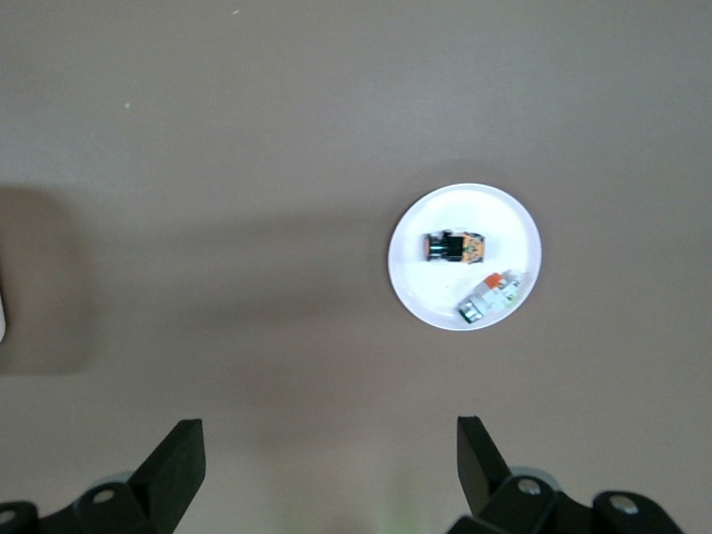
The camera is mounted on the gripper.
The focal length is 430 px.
The pink plate at (428, 287) has a depth from the camera of 55.0 cm.
The point at (314, 208) has a depth from the camera of 53.2 cm.
The point at (463, 134) has a depth from the camera of 50.8 cm.
